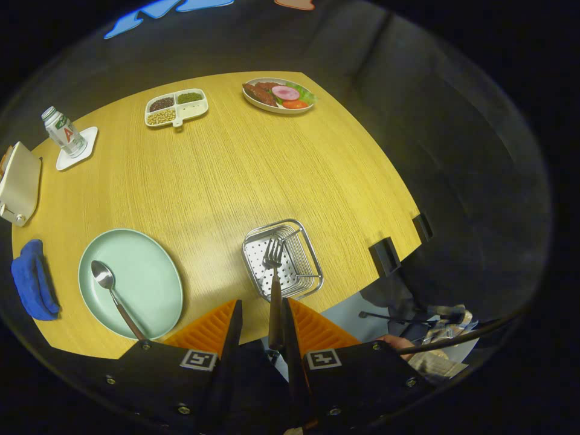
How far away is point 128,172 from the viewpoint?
0.898ft

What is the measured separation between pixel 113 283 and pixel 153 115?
43.5cm

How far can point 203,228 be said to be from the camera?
0.295 m

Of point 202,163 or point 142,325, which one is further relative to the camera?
point 202,163

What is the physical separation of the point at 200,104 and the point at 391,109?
1.874 ft

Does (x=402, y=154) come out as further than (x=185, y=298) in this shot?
Yes

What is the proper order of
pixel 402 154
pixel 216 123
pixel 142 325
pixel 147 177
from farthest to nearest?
pixel 402 154, pixel 216 123, pixel 147 177, pixel 142 325

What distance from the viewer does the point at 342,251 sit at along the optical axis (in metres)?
0.355

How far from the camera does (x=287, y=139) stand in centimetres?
41.4

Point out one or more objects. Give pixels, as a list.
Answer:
- bottle (63, 131)

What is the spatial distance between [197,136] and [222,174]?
134 millimetres

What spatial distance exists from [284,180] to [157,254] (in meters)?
0.271

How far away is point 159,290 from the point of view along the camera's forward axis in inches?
8.88

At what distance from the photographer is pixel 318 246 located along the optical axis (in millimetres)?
344

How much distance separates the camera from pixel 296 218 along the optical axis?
0.352 metres

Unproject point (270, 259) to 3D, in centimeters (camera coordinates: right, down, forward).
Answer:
(-2.9, 7.6, 30.1)

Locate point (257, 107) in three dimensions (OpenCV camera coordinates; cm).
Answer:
(-7.6, -34.0, 43.7)

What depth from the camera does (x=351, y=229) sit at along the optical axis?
1.240ft
